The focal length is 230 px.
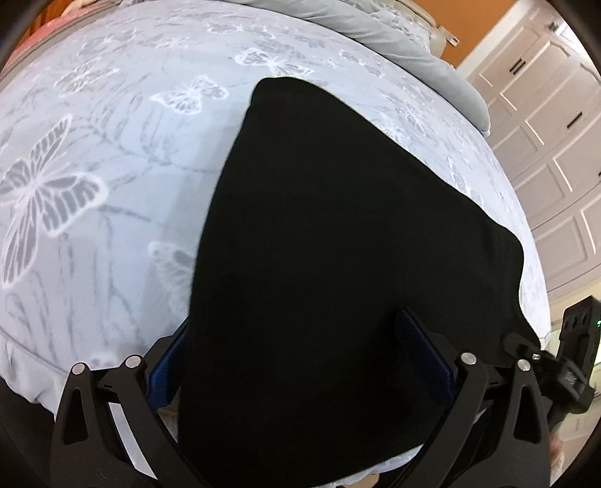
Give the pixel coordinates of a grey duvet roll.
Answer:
(394, 41)

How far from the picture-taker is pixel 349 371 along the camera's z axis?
3.94 inches

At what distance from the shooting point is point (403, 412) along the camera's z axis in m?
0.10

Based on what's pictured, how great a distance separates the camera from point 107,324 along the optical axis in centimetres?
8.2

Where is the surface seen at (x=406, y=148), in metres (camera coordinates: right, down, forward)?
(0.144, -0.128, 0.267)

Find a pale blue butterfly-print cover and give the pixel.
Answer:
(94,169)

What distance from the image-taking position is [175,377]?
0.223 feet

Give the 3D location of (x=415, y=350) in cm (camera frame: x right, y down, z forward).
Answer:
(5.3, 4.8, 8.7)

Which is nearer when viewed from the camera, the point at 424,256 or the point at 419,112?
the point at 424,256

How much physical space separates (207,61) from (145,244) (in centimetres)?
25.2

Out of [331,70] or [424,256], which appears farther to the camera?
[331,70]

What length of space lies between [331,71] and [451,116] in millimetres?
582

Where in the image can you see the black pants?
[338, 240]

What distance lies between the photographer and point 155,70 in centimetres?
17.1

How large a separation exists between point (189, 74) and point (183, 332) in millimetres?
258

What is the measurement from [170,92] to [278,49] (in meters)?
0.24

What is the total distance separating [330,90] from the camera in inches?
10.33

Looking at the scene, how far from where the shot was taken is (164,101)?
6.14 inches

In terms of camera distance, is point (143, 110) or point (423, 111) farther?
point (423, 111)

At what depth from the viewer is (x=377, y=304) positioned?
4.45 inches
